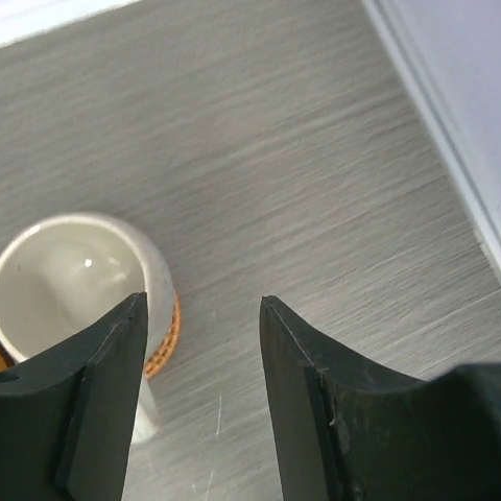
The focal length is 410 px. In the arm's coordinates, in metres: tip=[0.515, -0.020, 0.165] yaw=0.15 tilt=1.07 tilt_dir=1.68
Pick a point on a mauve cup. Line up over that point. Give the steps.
Mauve cup: pixel (71, 266)
Going straight down, the gripper lands at: (192, 319)
Error right in the picture ≈ -0.084 m
Error up in the picture ≈ 0.035 m
Picture right, in the arm's axes = (cos(yaw), sin(yaw)) = (cos(0.15), sin(0.15)) = (0.989, 0.149)
Picture up, in the arm's axes = (-sin(yaw), cos(yaw)) = (-0.149, 0.989)
Move = error right · picture right + error up · picture up = -0.084 · (0.989, 0.149) + 0.035 · (-0.149, 0.989) = (-0.088, 0.022) m
New position = tip + move = (0.515, -0.020) + (-0.088, 0.022) = (0.427, 0.002) m
Length of the move = √((-0.088)² + 0.022²) = 0.091 m
Lined up already (within 0.02 m)? 0.091 ≥ 0.02, so no
